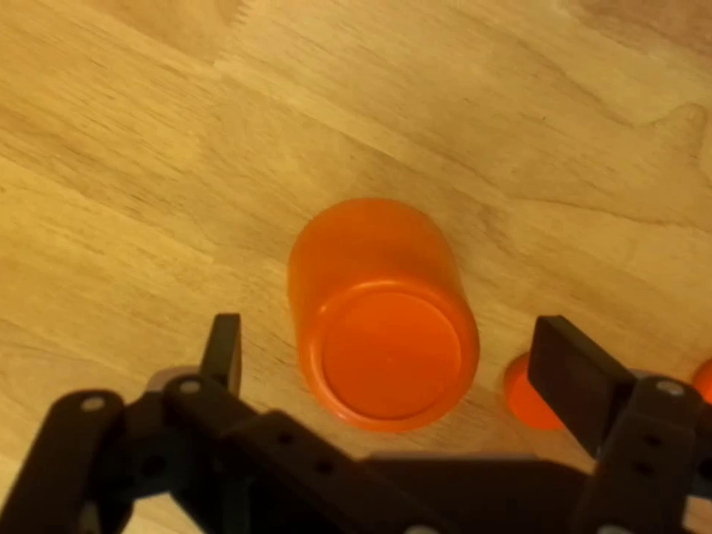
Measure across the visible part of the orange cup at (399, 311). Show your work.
Physical span ~ 5.2 cm
Edge pixels: (295, 329), (465, 301)
Span in the image = sqrt((465 - 295)**2 + (329 - 301)**2) = 172 px
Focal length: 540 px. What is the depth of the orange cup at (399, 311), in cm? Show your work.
Distance = focal length * physical span / span in the image = 540 * 5.2 / 172 = 16.3 cm
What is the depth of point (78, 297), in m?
0.265
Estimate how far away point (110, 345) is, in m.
0.271
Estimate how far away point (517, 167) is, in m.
0.231
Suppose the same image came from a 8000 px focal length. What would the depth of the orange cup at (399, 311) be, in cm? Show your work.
Distance = focal length * physical span / span in the image = 8000 * 5.2 / 172 = 241.9 cm
